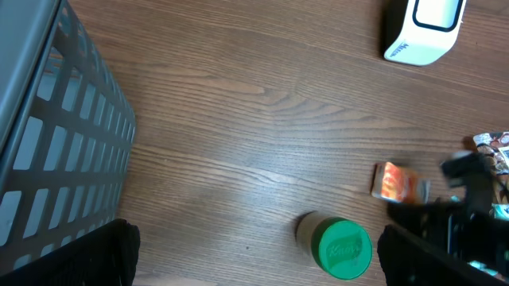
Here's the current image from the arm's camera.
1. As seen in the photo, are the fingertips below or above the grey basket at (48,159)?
below
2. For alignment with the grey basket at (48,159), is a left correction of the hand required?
yep
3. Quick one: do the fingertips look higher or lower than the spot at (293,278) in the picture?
higher
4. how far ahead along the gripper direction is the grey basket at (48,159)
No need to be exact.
0.05 metres
